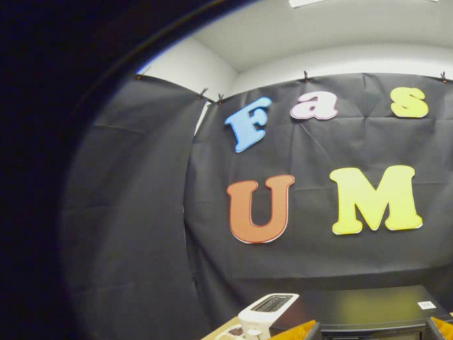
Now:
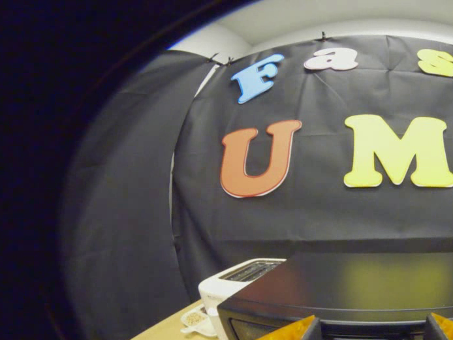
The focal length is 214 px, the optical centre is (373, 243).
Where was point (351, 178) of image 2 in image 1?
[338, 227]
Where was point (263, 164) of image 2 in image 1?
[266, 215]
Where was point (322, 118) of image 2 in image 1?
[310, 172]
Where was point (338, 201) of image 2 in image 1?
[329, 246]
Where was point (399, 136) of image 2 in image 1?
[375, 186]
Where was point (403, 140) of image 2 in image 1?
[378, 191]
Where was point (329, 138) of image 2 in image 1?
[318, 192]
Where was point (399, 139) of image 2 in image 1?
[375, 190]
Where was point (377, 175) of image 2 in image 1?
[358, 224]
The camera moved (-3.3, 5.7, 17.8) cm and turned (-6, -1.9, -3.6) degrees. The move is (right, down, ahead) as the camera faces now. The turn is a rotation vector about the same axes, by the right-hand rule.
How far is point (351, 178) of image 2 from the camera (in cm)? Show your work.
In image 1: (338, 227)
Lens distortion: too large to triangulate
Depth by eye ≈ 58.7 cm
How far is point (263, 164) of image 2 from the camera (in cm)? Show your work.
In image 1: (266, 215)
Lens distortion: too large to triangulate
Depth by eye ≈ 56.7 cm
